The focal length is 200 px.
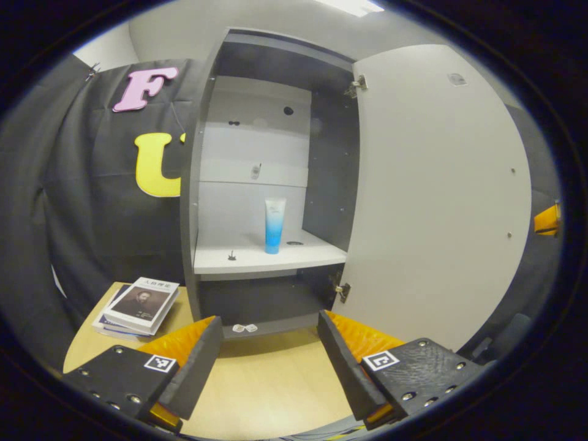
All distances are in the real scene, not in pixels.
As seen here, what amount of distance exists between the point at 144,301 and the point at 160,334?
138 millimetres

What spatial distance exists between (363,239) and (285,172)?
392 mm

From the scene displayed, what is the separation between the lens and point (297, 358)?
44.9 cm

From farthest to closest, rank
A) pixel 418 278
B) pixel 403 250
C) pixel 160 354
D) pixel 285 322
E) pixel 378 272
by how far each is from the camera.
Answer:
pixel 285 322, pixel 378 272, pixel 403 250, pixel 418 278, pixel 160 354

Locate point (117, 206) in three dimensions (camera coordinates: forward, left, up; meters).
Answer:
(0.571, 0.729, 0.074)

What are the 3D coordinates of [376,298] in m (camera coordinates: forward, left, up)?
(0.371, -0.186, -0.190)

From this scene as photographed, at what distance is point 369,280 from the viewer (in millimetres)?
399

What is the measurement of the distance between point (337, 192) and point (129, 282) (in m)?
1.01

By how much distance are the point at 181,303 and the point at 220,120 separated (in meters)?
0.80

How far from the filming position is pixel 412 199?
31.0 cm

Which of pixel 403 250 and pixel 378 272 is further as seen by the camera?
pixel 378 272

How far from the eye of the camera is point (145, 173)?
0.61 meters

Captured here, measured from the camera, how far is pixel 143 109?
21.43 inches

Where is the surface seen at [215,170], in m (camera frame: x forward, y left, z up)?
(0.577, 0.248, 0.185)

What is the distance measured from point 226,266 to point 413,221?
0.36 m

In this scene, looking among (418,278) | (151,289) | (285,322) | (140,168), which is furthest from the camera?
(140,168)

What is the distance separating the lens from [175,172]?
67.3 cm

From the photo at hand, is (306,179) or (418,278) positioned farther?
(306,179)

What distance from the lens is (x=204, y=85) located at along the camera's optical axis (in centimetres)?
24.0

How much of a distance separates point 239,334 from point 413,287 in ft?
1.32

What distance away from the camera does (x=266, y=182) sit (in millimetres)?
653

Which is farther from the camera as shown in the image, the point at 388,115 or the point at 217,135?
the point at 217,135

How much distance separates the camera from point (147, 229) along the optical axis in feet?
2.14
